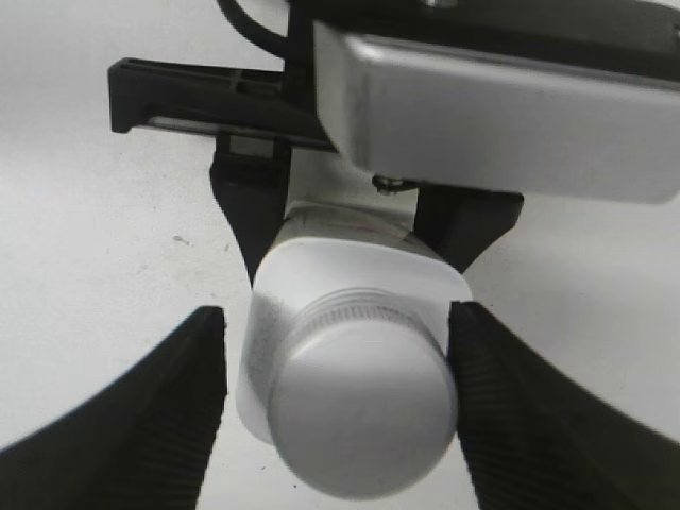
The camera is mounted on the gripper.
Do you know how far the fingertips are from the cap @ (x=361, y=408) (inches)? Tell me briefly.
The distance from the fingertips to the cap @ (x=361, y=408) is 1.0 inches.
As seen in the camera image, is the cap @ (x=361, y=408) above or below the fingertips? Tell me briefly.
The cap @ (x=361, y=408) appears below the fingertips in the camera image.
